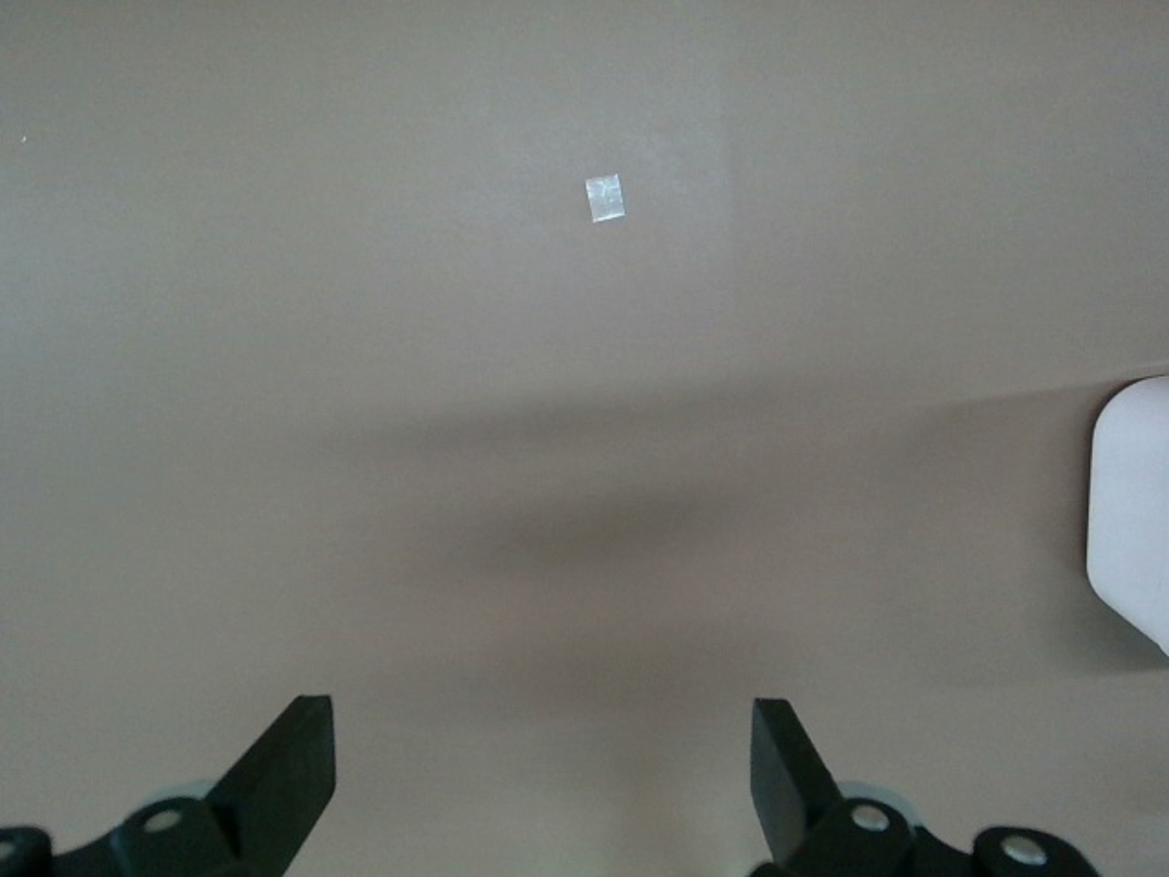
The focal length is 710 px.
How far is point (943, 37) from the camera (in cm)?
48.1
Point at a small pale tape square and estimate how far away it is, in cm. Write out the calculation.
Location: (603, 196)
Edges: (601, 175), (610, 220)
Size in the image = sqrt((610 - 601)**2 + (220 - 175)**2) = 46 px
Real size ~ 3.2 cm
Depth = focal length * real size / size in the image = 710 * 3.2 / 46 = 49.4 cm
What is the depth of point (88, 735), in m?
0.624
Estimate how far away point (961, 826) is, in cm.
64.1
